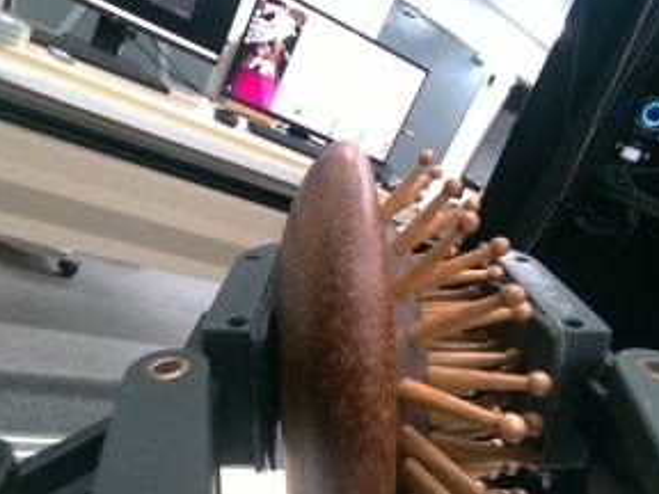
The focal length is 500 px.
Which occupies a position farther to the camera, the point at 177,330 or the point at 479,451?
the point at 177,330

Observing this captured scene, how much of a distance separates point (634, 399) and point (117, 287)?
1895 mm

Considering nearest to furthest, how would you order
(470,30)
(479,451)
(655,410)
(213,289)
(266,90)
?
(655,410) < (479,451) < (266,90) < (213,289) < (470,30)

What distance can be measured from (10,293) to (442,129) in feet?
15.428

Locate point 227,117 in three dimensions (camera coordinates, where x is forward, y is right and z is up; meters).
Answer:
(1.357, -0.276, 0.351)

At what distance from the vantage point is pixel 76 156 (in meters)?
1.150

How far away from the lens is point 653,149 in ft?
4.140

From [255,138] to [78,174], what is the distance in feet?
1.512

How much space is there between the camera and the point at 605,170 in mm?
1297

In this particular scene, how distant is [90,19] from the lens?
1.602m

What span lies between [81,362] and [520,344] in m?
1.483

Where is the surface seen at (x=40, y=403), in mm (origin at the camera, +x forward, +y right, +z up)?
(1168, -686, -372)

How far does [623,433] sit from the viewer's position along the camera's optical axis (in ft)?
0.217

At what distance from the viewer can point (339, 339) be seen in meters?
0.071

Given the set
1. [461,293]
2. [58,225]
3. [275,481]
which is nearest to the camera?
[461,293]

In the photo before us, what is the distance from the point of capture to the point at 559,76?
118.3cm

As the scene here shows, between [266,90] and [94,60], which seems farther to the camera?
[266,90]

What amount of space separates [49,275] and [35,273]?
41 millimetres

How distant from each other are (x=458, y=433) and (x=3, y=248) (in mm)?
1954

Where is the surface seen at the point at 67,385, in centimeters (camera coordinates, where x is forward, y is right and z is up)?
(125.8, -66.8, -35.4)

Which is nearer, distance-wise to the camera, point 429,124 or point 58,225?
point 58,225

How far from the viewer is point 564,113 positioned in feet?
4.017

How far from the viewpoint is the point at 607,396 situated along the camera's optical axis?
0.239 feet
